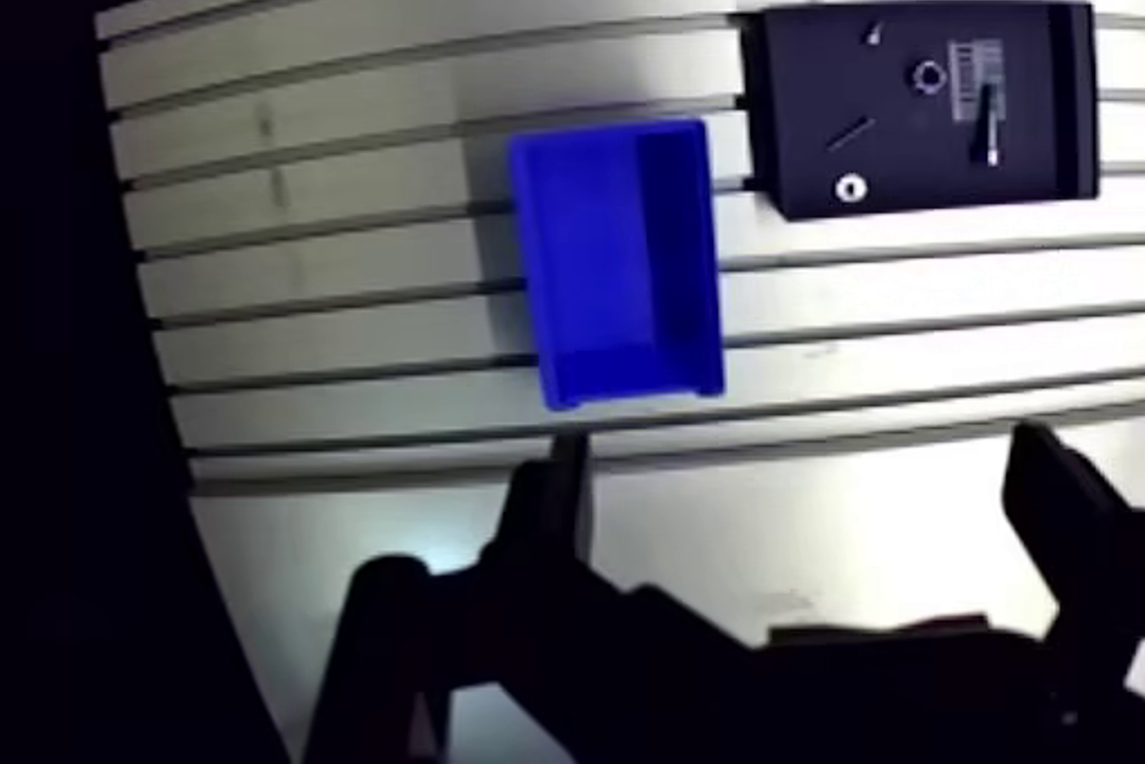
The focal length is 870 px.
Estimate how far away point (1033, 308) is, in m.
0.542
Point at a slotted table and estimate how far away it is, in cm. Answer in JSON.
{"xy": [333, 279], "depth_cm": 52.7}
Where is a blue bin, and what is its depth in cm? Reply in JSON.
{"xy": [616, 257], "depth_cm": 52.5}
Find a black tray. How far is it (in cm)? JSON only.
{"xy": [1069, 79], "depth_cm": 47.1}
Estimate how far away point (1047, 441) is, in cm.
15.2
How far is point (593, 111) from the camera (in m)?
0.500
